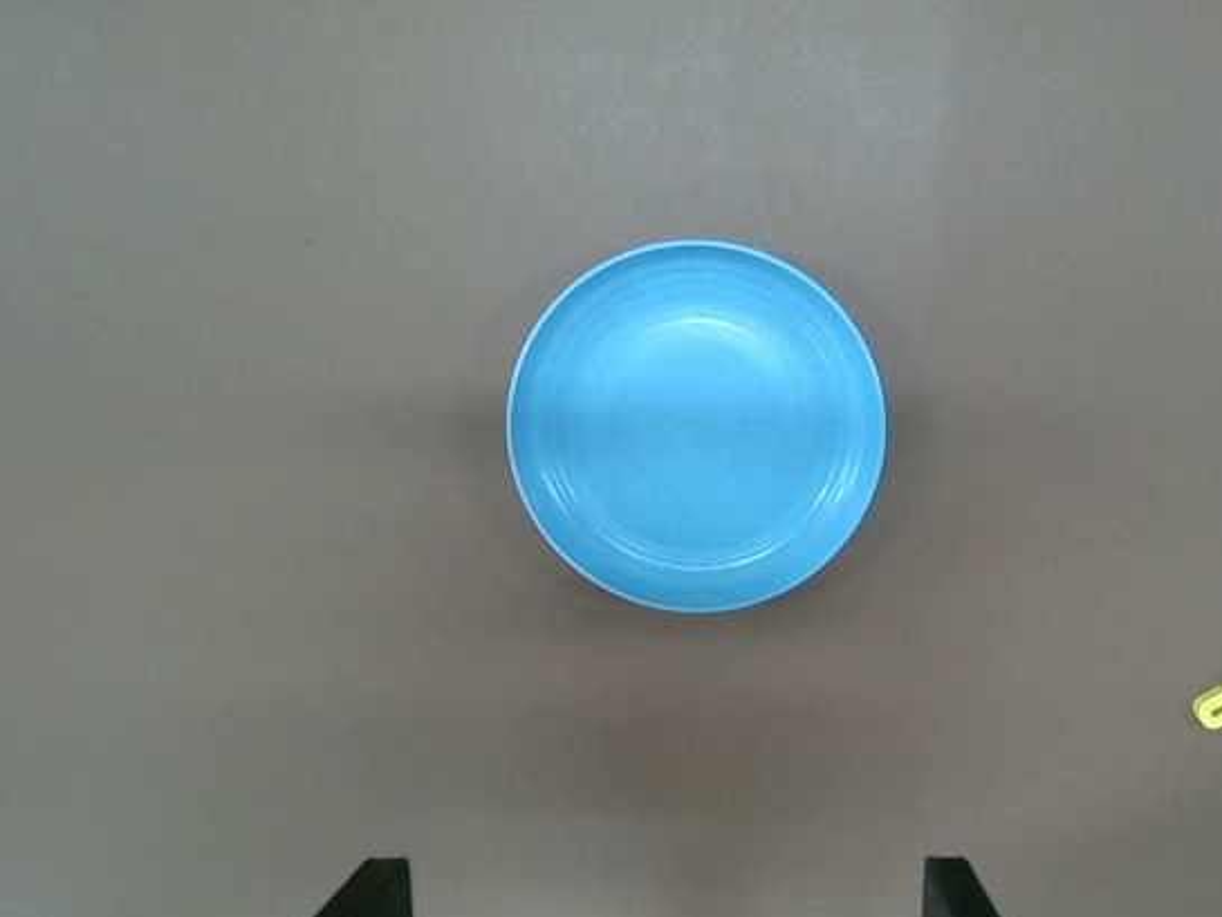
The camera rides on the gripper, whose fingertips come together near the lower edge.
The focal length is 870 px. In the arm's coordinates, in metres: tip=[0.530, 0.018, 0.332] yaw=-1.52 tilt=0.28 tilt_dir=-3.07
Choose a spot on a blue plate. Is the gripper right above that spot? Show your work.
Blue plate: pixel (700, 420)
Spot straight below the gripper: (700, 443)
Offset right in the image ≈ 0.001 m
Offset up in the image ≈ 0.012 m
Image right, in the arm's axes = (cos(yaw), sin(yaw)) = (cos(-1.52), sin(-1.52)) = (0.051, -0.999)
Image up, in the arm's axes = (-sin(yaw), cos(yaw)) = (0.999, 0.051)
Move = offset right × image right + offset up × image up = 0.001 × (0.051, -0.999) + 0.012 × (0.999, 0.051) = (0.012, 0.000) m
Goal = tip + move = (0.530, 0.018) + (0.012, 0.000) = (0.542, 0.018) m
Length of the move = √(0.012² + 0.000²) = 0.012 m
Lined up (within 0.02 m)? 0.012 < 0.02, so yes
